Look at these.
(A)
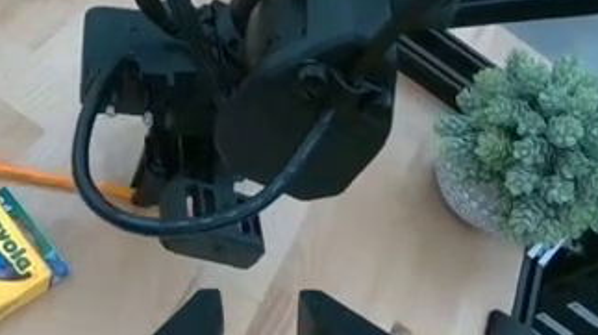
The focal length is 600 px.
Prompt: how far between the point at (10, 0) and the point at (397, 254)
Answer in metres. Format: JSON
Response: {"answer_m": 0.354}

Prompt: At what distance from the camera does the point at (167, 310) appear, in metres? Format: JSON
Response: {"answer_m": 0.365}

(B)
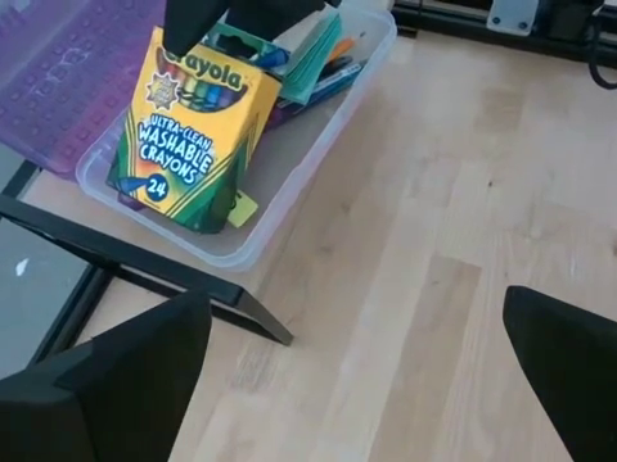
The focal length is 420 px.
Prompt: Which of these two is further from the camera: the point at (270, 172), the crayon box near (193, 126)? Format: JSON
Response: {"answer": "point at (270, 172)"}

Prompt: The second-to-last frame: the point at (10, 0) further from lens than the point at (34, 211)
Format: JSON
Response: {"answer": true}

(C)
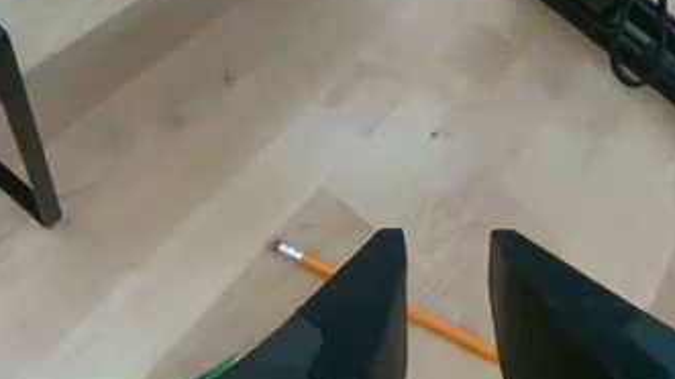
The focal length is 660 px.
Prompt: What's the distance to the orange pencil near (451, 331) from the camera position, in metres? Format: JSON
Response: {"answer_m": 0.420}

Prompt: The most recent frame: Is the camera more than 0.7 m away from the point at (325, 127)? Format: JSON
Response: {"answer": false}

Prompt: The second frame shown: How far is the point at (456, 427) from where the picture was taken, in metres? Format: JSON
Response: {"answer_m": 0.342}

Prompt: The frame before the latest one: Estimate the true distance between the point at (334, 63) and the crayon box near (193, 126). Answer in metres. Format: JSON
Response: {"answer_m": 0.120}

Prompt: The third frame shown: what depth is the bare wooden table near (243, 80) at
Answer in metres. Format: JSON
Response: {"answer_m": 0.464}

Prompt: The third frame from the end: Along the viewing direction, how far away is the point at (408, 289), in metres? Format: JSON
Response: {"answer_m": 0.467}

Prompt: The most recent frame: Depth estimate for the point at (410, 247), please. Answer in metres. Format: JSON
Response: {"answer_m": 0.441}

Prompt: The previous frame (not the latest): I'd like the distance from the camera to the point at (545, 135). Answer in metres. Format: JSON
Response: {"answer_m": 0.440}

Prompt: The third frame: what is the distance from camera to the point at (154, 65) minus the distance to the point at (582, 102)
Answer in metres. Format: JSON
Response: {"answer_m": -0.081}

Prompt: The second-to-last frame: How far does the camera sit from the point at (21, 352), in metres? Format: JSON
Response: {"answer_m": 1.279}

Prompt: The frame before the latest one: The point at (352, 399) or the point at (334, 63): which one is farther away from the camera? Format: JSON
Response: {"answer": "point at (352, 399)"}

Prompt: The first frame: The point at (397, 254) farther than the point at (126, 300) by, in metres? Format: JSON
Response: {"answer_m": 0.124}

